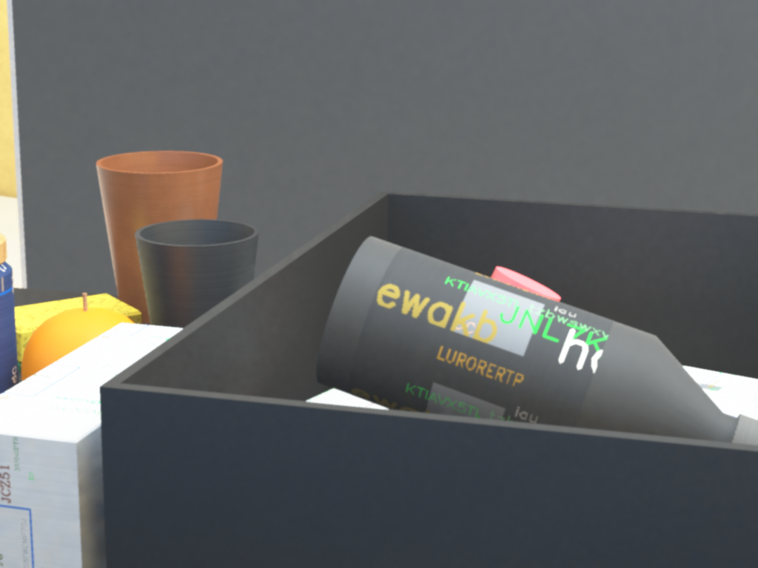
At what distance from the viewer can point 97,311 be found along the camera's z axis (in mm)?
917

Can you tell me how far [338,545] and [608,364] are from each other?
0.439 feet

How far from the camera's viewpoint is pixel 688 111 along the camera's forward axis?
138.5 cm

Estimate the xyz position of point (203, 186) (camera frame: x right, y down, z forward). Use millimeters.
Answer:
(-121, -68, 1119)

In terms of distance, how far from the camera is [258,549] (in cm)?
62.1

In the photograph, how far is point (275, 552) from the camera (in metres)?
0.62

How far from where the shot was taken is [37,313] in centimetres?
105.7

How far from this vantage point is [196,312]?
3.281 feet

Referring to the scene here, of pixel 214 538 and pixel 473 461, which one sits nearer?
pixel 473 461

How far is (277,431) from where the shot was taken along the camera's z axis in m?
0.61

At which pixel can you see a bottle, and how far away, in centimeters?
(503, 354), 65.6 centimeters

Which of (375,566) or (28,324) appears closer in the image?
(375,566)

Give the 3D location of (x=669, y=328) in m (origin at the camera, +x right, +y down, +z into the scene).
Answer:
(0.173, 0.026, 0.960)

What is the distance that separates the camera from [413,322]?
2.175 ft

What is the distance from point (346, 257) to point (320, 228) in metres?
0.59

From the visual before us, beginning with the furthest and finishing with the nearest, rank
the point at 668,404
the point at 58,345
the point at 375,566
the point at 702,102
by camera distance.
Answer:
the point at 702,102 > the point at 58,345 > the point at 668,404 > the point at 375,566

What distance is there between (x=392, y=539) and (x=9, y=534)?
166 millimetres

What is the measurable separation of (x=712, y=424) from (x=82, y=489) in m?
0.26
